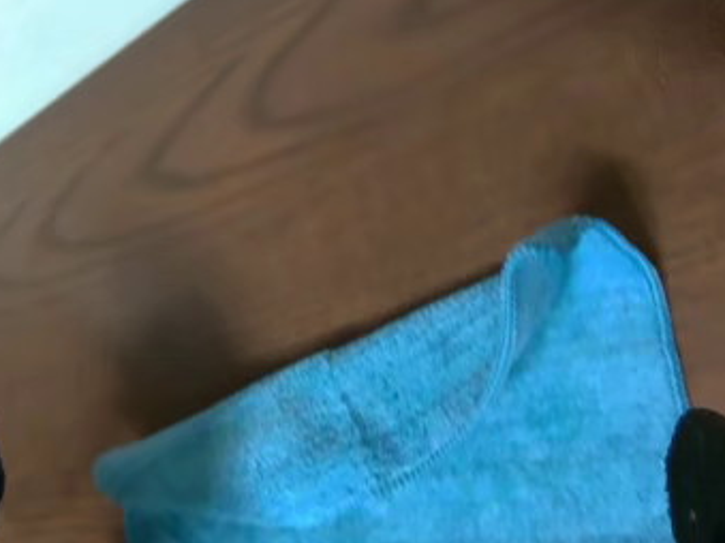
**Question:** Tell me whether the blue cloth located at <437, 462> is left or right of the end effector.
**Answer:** Right

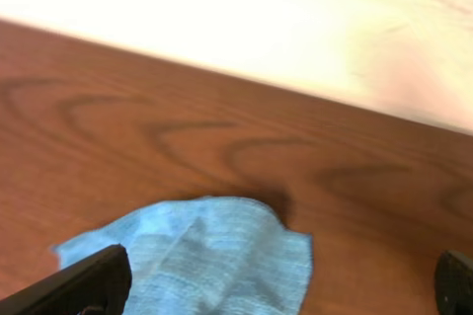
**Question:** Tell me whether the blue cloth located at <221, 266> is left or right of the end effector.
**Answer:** Left

